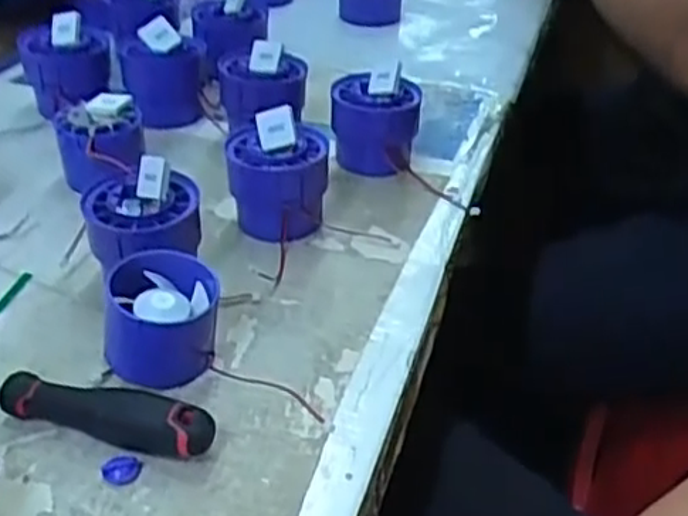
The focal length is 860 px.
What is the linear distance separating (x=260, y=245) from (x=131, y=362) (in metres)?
0.117

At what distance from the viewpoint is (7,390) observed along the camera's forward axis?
14.49 inches

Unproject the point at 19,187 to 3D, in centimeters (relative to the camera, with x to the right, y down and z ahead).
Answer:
(-19.4, -4.2, 52.3)

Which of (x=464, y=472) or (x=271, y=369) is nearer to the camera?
(x=271, y=369)

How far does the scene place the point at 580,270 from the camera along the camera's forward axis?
33.70 inches

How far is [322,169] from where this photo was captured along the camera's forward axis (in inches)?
18.49

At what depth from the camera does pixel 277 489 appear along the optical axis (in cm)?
34.4

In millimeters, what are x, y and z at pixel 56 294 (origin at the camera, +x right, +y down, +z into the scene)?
(-145, 18, 440)

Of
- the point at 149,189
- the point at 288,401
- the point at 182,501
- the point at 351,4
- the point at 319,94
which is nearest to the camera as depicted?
the point at 182,501

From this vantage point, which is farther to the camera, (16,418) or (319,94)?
(319,94)

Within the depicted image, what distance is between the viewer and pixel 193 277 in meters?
0.399

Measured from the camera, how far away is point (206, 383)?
387 millimetres

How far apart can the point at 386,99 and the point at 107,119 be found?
0.537ft

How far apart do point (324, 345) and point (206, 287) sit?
6.3 centimetres

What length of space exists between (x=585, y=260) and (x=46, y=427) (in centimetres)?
61.2

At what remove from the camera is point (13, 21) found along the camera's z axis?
0.706 meters

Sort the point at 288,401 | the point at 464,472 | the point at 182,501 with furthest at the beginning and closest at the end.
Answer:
the point at 464,472
the point at 288,401
the point at 182,501

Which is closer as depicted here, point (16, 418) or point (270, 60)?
point (16, 418)

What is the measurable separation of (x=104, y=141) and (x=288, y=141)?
0.108 meters

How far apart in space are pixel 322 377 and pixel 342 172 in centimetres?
17.4

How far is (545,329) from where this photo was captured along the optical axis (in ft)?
3.013

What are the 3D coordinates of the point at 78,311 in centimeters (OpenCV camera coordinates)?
(-13.1, 2.6, 43.2)

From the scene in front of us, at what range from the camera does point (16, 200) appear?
508 mm
